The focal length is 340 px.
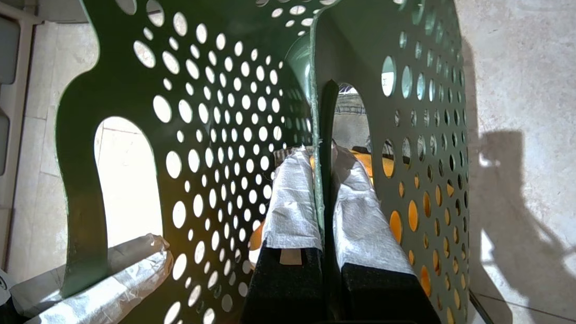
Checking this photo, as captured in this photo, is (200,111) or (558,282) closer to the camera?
(200,111)

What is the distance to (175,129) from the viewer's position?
203 mm

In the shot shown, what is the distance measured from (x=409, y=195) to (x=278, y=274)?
11.4cm

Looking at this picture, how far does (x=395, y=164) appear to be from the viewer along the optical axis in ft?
0.542

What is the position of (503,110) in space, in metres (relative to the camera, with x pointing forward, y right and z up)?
(0.500, 0.321, 0.076)

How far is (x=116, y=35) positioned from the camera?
0.573ft

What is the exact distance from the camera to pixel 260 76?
0.270m

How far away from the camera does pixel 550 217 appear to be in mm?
468

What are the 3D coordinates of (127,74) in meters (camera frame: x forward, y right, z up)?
(0.177, -0.084, 0.046)

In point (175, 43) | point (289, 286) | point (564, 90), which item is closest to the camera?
point (289, 286)

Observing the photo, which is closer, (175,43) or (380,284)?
(380,284)

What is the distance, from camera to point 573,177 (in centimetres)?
45.6

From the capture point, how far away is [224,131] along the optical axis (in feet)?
0.783

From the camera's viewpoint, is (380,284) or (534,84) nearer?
(380,284)

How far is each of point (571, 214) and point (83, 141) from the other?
57.5cm

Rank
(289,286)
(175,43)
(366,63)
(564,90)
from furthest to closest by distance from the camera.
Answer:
(564,90) > (175,43) > (366,63) > (289,286)

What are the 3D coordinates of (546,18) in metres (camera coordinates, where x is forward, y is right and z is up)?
(0.461, 0.354, 0.197)

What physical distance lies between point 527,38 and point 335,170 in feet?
1.712

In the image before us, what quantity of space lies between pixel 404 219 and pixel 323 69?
9.3 centimetres

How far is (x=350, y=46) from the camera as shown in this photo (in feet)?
0.432

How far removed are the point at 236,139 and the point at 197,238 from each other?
0.077 m

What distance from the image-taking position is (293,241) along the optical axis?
0.088 meters

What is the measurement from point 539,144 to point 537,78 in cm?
9.3
